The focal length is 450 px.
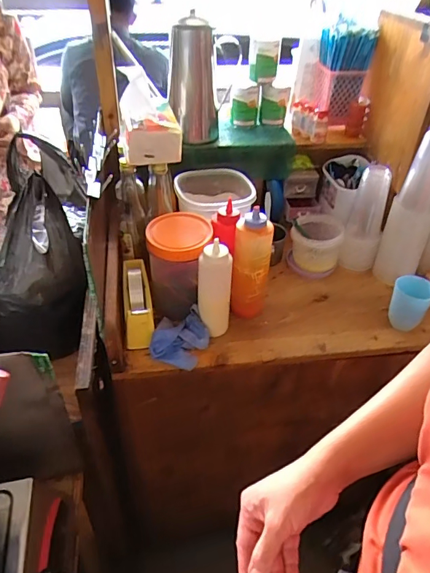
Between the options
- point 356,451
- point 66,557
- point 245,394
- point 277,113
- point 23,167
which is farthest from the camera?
point 23,167

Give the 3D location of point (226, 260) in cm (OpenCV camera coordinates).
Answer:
(2.1, -4.6, 78.6)

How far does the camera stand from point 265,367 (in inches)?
33.83

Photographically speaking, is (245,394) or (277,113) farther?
(277,113)

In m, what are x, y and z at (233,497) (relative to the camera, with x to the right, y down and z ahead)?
(0.047, 0.530, 1.121)

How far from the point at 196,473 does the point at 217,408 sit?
0.756 ft

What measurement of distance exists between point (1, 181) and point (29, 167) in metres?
0.130

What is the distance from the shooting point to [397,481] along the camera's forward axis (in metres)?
0.444

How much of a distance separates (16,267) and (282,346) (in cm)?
51.4

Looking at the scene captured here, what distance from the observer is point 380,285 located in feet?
3.364

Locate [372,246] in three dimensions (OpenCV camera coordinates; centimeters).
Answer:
(36.4, -9.2, 103.5)

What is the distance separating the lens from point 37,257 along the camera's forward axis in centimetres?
78.8

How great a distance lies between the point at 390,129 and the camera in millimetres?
1048

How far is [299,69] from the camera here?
3.832ft

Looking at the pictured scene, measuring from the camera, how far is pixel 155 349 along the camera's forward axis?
32.73 inches

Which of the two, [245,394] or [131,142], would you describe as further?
[245,394]

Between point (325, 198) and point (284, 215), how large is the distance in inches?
4.60

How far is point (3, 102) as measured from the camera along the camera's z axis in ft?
4.170

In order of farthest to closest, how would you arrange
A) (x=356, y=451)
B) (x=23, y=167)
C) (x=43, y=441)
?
1. (x=23, y=167)
2. (x=43, y=441)
3. (x=356, y=451)

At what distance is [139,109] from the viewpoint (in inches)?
34.91

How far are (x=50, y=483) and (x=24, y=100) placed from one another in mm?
1072

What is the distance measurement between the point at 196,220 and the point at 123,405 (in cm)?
39.3

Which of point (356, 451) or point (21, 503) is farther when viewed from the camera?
point (21, 503)
